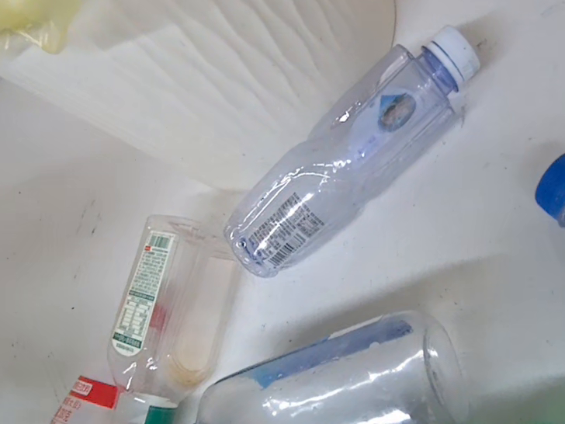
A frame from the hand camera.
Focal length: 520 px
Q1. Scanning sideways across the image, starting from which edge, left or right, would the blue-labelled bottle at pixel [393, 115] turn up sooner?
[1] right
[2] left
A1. 1

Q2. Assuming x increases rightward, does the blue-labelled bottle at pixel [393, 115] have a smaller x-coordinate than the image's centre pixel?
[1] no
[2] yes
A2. 1

